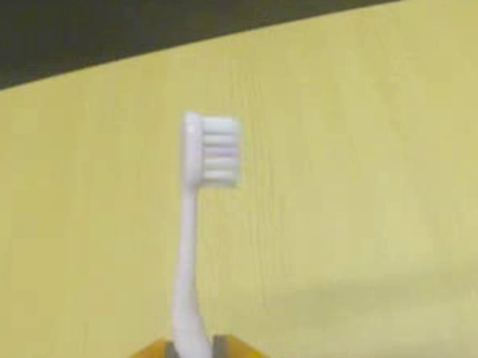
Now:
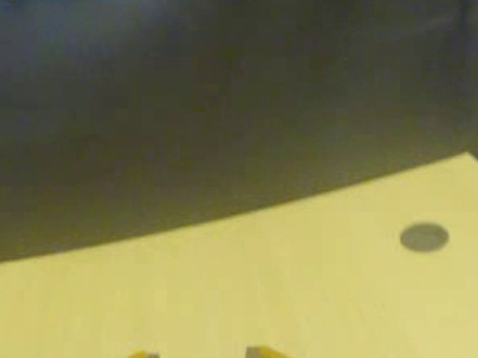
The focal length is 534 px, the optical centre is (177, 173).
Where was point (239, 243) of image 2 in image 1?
out of view
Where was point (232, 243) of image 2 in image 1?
out of view
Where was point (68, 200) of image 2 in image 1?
out of view
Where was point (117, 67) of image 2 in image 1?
out of view
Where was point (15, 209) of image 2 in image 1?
out of view
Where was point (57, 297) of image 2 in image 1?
[268, 87]
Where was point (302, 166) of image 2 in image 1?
out of view
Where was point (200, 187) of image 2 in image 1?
out of view
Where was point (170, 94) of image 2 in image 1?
out of view
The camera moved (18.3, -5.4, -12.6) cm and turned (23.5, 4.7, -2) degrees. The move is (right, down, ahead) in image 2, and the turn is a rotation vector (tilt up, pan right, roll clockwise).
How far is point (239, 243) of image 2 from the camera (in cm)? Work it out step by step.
In image 1: out of view, so can't triangulate
Depth ≈ 59.7 cm
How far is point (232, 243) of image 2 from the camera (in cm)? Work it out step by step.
In image 1: out of view, so can't triangulate
Depth ≈ 60.1 cm
